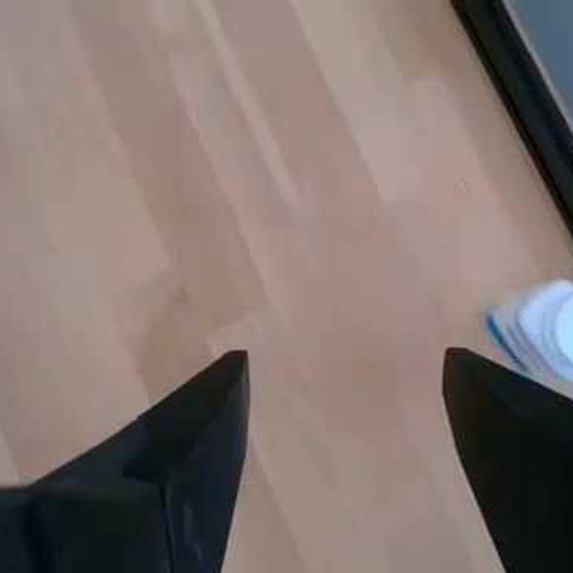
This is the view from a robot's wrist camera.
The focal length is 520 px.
How far does the white bottle at <564, 327> sit to either side of the jaws? Give it in meters. Round it.
Answer:
0.11 m right
How much reach is still needed along the approach axis to get level with the white bottle at <564, 327>? Give it in meters. Round it.
Answer:
0.12 m
